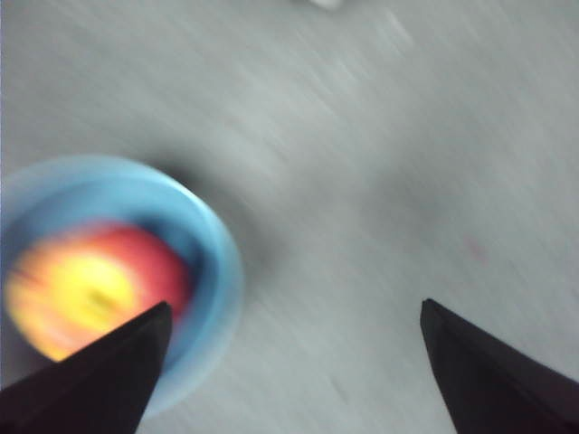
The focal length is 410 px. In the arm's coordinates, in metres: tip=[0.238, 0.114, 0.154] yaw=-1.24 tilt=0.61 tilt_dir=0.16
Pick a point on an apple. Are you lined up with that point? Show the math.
Apple: pixel (87, 278)
Going straight down, the gripper lands at: (269, 312)
Offset right in the picture ≈ -0.085 m
Offset up in the picture ≈ 0.014 m
Picture right, in the arm's axes = (cos(yaw), sin(yaw)) = (cos(-1.24), sin(-1.24)) = (0.325, -0.946)
Picture up, in the arm's axes = (-sin(yaw), cos(yaw)) = (0.946, 0.325)
Move = offset right × picture right + offset up × picture up = -0.085 × (0.325, -0.946) + 0.014 × (0.946, 0.325) = (-0.014, 0.085) m
New position = tip + move = (0.238, 0.114) + (-0.014, 0.085) = (0.224, 0.199) m
Length of the move = √((-0.014)² + 0.085²) = 0.086 m
Lined up (within 0.02 m)? 0.086 ≥ 0.02, so no
